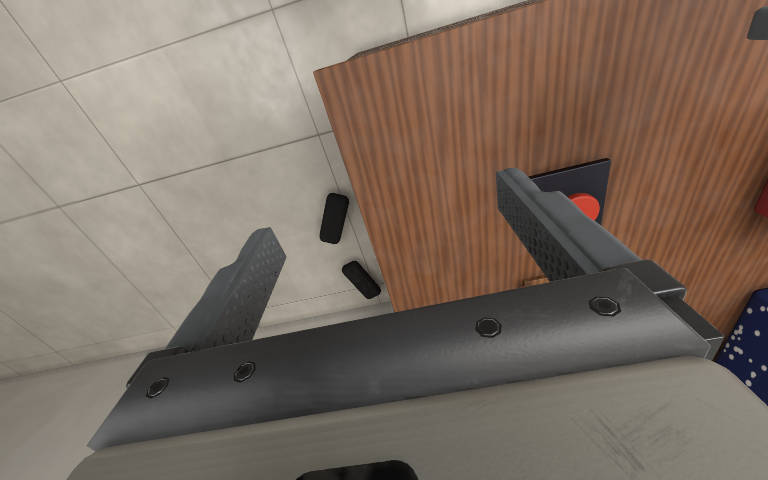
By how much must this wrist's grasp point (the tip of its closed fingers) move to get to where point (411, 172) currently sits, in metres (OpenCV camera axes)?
(0.047, -0.103, 0.365)

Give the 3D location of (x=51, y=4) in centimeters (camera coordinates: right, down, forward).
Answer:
(-116.3, -82.4, 107.1)

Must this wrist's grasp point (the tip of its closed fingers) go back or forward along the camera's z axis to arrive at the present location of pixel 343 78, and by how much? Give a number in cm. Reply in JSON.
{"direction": "forward", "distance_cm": 28.6}

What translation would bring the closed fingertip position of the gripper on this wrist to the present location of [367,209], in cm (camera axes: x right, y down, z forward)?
(-2.9, -4.4, 40.2)

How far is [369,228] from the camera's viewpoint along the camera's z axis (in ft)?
1.892

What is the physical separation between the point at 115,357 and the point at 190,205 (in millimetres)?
1471

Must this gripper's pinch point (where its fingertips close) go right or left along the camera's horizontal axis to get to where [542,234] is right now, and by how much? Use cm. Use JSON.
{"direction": "right", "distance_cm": 5.3}

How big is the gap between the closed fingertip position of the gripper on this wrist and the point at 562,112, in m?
0.457

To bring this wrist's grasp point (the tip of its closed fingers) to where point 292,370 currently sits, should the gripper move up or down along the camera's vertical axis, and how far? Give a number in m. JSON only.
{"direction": "down", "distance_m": 0.037}

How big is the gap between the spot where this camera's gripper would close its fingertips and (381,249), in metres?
0.452

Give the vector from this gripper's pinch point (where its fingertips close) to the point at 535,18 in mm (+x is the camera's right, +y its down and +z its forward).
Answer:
(200, -281, 251)

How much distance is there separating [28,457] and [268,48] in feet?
7.915

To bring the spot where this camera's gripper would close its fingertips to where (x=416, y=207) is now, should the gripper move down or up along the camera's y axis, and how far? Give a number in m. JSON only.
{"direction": "up", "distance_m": 0.048}

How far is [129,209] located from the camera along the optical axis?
1.512 metres

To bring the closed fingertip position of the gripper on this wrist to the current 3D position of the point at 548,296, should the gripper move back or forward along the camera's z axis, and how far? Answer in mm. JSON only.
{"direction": "back", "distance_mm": 92}

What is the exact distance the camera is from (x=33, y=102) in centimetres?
124.1

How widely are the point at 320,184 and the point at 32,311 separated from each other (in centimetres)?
202.8

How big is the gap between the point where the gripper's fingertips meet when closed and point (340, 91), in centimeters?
36.5

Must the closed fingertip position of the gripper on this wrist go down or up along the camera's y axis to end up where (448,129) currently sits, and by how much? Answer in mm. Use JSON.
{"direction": "up", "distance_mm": 162}

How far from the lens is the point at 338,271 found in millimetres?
1752
